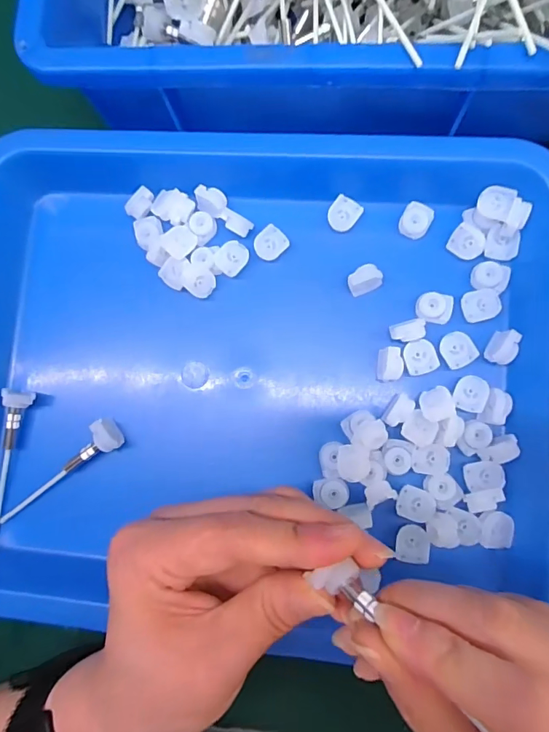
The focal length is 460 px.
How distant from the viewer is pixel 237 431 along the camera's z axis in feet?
0.850

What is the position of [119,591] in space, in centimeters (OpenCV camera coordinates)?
(-5.5, 8.0, 16.1)

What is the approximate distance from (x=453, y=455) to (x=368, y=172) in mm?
173

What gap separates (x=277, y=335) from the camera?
263 millimetres

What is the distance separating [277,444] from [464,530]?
0.107m

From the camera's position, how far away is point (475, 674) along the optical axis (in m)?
0.115

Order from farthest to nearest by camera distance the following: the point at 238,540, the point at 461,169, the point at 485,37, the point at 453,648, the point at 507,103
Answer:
the point at 461,169 → the point at 507,103 → the point at 485,37 → the point at 238,540 → the point at 453,648

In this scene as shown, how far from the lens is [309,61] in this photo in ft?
0.665

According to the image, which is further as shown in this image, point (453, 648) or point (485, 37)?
point (485, 37)

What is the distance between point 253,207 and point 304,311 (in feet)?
0.228

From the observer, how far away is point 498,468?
23.7cm

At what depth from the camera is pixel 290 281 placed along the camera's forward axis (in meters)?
0.265

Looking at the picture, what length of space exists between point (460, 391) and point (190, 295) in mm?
160

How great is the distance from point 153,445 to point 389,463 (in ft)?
0.440

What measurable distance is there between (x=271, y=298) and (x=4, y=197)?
0.543ft

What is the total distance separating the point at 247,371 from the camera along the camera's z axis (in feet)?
0.863

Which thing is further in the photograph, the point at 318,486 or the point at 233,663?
the point at 318,486

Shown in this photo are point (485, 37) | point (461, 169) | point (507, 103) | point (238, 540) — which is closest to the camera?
point (238, 540)

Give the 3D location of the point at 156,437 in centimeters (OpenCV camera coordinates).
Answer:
(-6.9, 4.2, 26.6)

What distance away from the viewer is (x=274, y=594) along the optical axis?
0.161 m

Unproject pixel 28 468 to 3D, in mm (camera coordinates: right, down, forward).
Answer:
(-145, 60, 268)

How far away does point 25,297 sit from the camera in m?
0.278

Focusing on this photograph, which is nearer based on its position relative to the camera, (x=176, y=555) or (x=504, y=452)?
(x=176, y=555)
